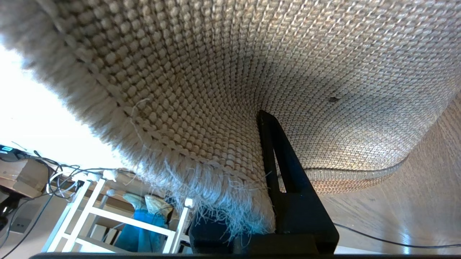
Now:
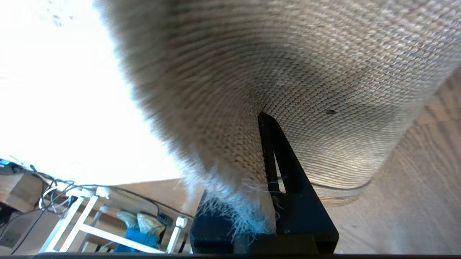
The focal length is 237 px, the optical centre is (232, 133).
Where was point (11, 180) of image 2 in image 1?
[16, 166]
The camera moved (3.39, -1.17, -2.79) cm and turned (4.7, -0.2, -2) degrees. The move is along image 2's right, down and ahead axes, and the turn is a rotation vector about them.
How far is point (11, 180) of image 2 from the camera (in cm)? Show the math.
Match in image 1: (16, 166)
Lens distortion: small
Corrected for the turn = (16, 166) rotated by (-4.7, 0.2, 2) degrees = (13, 178)
Parallax in x = 13 - 11 = 2 px, too small to triangulate
Depth by eye ≈ 104.3 cm
